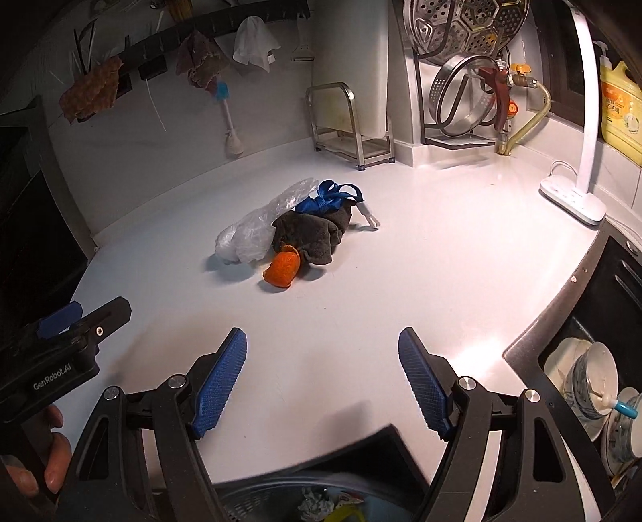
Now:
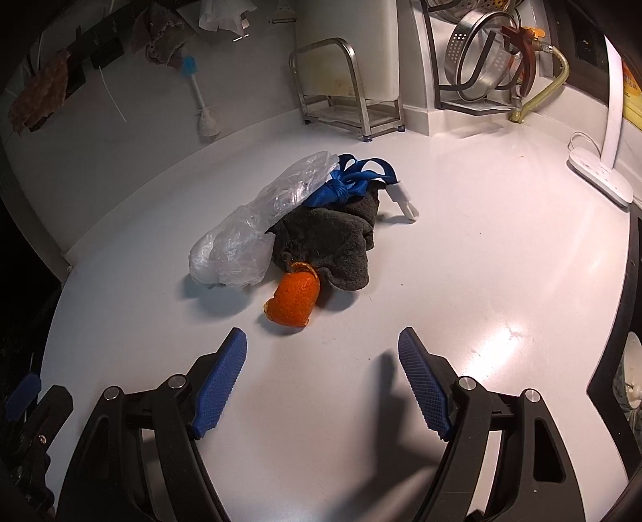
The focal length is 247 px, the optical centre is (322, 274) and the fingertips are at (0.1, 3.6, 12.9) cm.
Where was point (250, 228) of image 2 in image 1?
[260, 221]
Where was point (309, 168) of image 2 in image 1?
[301, 187]
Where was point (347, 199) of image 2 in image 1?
[326, 210]
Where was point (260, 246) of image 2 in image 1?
[265, 233]
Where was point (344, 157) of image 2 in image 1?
[328, 182]
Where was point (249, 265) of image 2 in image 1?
[257, 244]
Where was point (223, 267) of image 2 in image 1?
[240, 243]
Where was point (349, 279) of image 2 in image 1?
[317, 257]
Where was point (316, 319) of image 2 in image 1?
[296, 284]
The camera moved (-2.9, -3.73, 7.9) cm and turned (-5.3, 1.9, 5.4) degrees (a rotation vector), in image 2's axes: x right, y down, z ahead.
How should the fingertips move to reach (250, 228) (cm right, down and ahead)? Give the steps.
Match in image 1: (260, 221)
Lens distortion: small
With the camera's turn undone = (260, 221) rotated by (5.3, -1.9, -5.4) degrees = (244, 203)
Parallax in y = 203 − 228 = -25 px
Pixels from centre = 203 − 274 = -71 px
Depth = (focal length × move down − pixels from centre × move ahead) / parallax = (247 × (-3.73) − (-71) × 7.9) / (-25) = (-921.31 − (-560.9)) / (-25) = -360.41 / (-25) = 14.4 cm
Right of the camera ≈ -4.4 cm
Down from the camera ≈ -2.8 cm
Offset = (right, down, depth) − fingertips = (-4.4, -2.8, 14.4) − (0.1, 3.6, 12.9) = (-4.5, -6.4, 1.5) cm
Between the fingers? no
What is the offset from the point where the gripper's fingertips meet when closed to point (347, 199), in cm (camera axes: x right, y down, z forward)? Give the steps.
Match in image 1: (326, 210)
Lens distortion: small
With the camera's turn undone = (326, 210) rotated by (5.3, -1.9, -5.4) degrees = (310, 185)
Parallax in x = 310 − 347 = -37 px
Pixels from centre = 310 − 322 = -12 px
Depth = (focal length × move right − pixels from centre × move ahead) / parallax = (247 × (-2.9) − (-12) × 7.9) / (-37) = (-716.3 − (-94.8)) / (-37) = -621.5 / (-37) = 16.8 cm
Right of the camera = (x − centre x) × depth / focal length = (347 − 322) × 16.8 / 247 = 1.7 cm
Down from the camera = (y − centre y) × depth / focal length = (199 − 274) × 16.8 / 247 = -5.1 cm
Offset = (right, down, depth) − fingertips = (1.7, -5.1, 16.8) − (0.1, 3.6, 12.9) = (1.6, -8.7, 3.9) cm
Between the fingers? no
